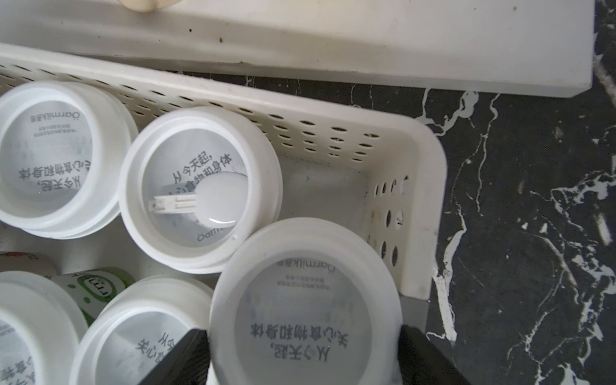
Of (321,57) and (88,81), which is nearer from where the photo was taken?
(88,81)

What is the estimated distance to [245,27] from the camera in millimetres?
185

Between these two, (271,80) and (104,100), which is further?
(271,80)

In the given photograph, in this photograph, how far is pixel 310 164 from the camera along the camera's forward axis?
191 mm

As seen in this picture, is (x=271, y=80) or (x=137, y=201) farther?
(x=271, y=80)

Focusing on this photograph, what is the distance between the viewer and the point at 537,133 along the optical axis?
18.6 cm

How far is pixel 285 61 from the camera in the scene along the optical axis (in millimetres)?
183

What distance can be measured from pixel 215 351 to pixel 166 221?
62mm

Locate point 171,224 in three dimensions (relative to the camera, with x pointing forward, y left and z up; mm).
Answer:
(122, 61, -13)

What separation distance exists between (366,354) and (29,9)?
0.30 meters

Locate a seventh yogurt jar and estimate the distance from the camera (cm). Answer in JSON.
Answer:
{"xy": [304, 328], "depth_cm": 8.2}

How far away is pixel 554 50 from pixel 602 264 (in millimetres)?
132

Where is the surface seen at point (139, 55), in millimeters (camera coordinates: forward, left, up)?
(189, 119, 91)

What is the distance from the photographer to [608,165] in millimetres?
182

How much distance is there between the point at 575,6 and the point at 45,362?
33.8cm

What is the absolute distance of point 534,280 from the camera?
18.2cm

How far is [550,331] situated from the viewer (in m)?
0.18

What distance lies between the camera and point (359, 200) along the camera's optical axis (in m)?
0.19
